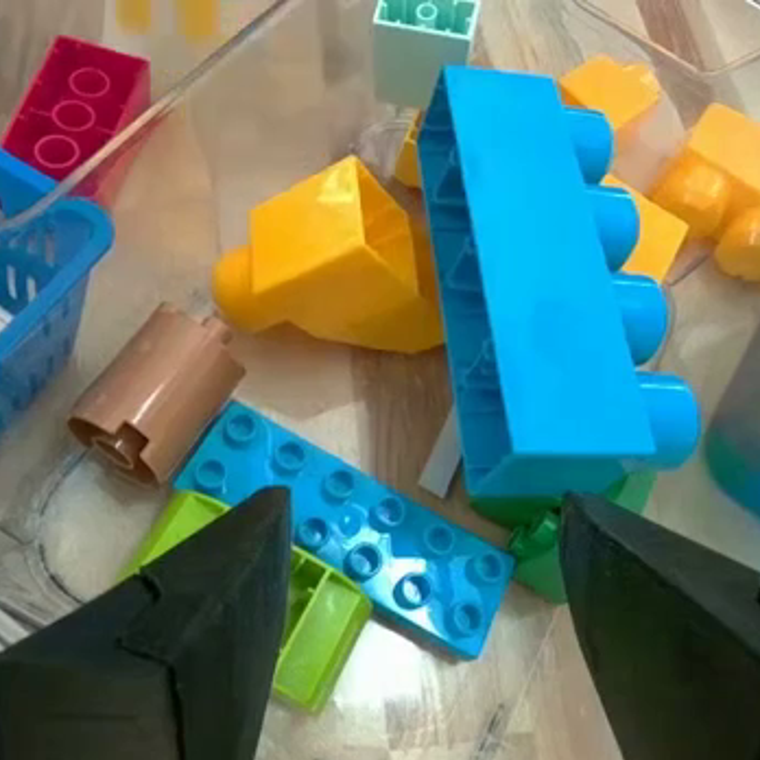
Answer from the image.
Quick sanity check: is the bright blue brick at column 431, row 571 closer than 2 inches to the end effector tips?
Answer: No.
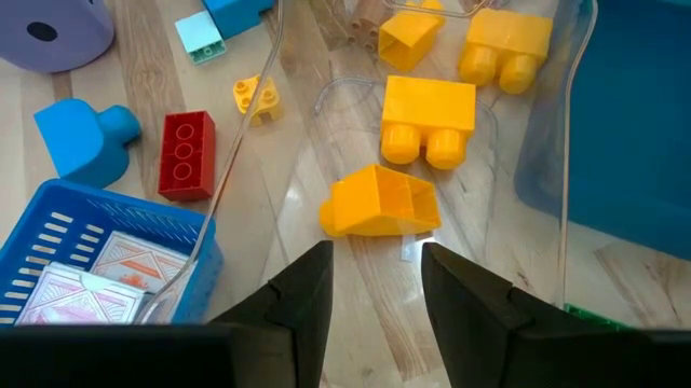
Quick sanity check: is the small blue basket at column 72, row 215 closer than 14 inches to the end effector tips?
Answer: Yes.
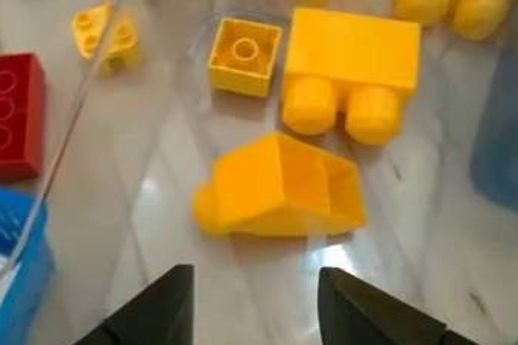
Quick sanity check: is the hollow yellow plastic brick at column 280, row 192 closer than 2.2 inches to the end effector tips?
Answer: No.
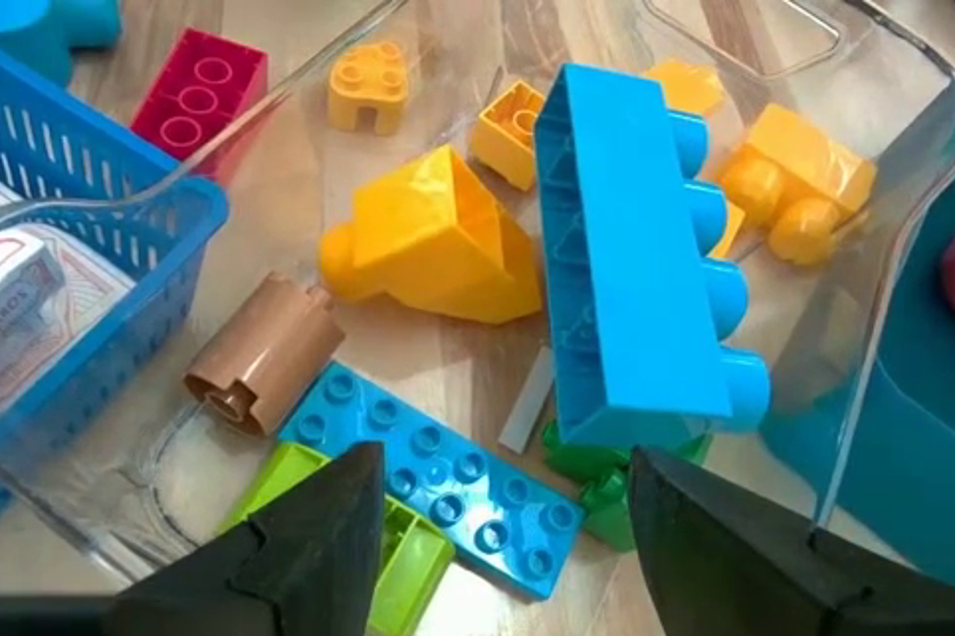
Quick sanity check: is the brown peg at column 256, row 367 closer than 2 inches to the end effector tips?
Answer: No.
